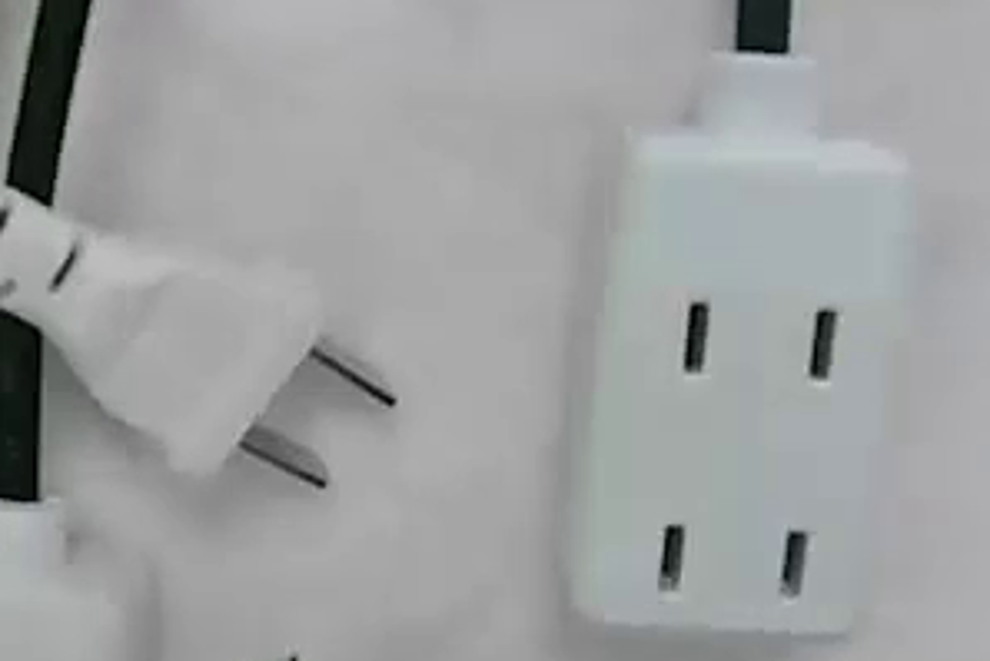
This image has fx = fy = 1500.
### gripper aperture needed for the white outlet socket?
about 3.0 cm

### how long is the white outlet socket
about 6.0 cm

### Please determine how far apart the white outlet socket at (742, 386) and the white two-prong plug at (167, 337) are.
about 5.8 cm

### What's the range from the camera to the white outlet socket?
about 15.3 cm

